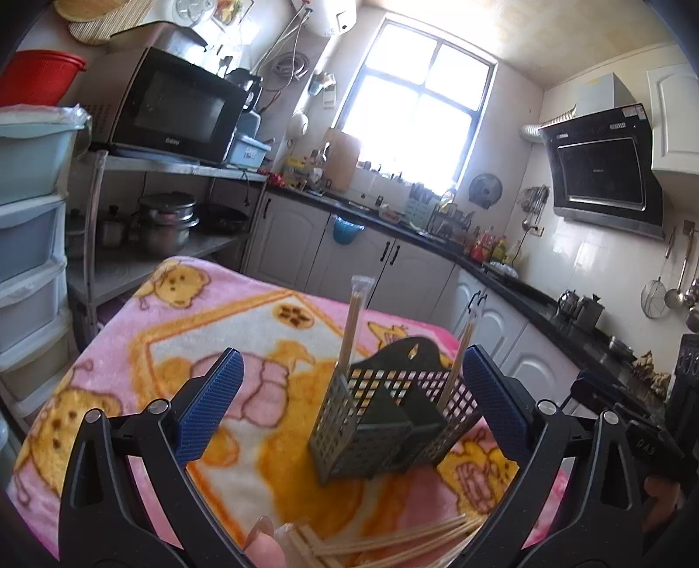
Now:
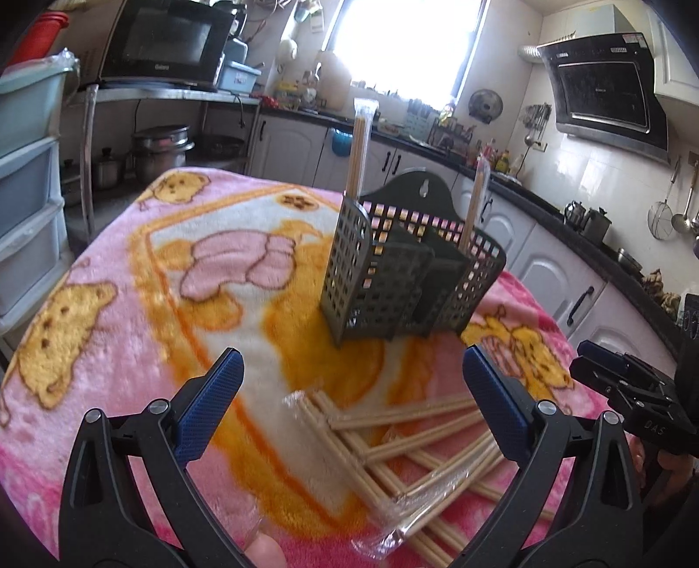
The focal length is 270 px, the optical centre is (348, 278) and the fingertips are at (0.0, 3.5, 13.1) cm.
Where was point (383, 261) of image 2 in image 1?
[367, 436]
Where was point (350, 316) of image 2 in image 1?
[335, 467]
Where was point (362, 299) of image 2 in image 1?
[346, 456]
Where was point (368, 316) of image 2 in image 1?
[350, 466]
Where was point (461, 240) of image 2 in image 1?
[442, 394]
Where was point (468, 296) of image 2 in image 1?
[445, 441]
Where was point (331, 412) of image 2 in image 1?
[314, 543]
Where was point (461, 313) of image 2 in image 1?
[439, 450]
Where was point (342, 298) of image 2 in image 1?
[329, 453]
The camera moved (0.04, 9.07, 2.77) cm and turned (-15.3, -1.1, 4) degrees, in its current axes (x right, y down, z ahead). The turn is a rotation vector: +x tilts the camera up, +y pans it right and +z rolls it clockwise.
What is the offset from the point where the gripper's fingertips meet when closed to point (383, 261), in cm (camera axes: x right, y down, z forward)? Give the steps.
Same point in image 1: (367, 436)
Lens distortion: too large to triangulate
Depth by eye ~ 20.7 cm
Right of the camera = (x - centre x) * depth / focal length = (383 - 348) * 20.7 / 270 = 2.7 cm
Down from the camera = (y - centre y) * depth / focal length = (261 - 278) * 20.7 / 270 = -1.3 cm
Offset = (right, down, depth) - fingertips = (2.7, -1.3, 20.7) - (0.0, 3.5, 13.1) = (2.7, -4.8, 7.6) cm
Would the fingertips close on that exact spot? no
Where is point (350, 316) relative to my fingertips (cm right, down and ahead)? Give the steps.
Same point in image 1: (335, 467)
Lens distortion: too large to triangulate
Depth by eye ~ 23.4 cm
Right of the camera = (x - centre x) * depth / focal length = (350 - 348) * 23.4 / 270 = 0.2 cm
Down from the camera = (y - centre y) * depth / focal length = (316 - 278) * 23.4 / 270 = 3.3 cm
Offset = (right, down, depth) - fingertips = (0.2, 3.3, 23.4) - (0.0, 3.5, 13.1) = (0.2, -0.2, 10.3) cm
Would the fingertips close on that exact spot? no
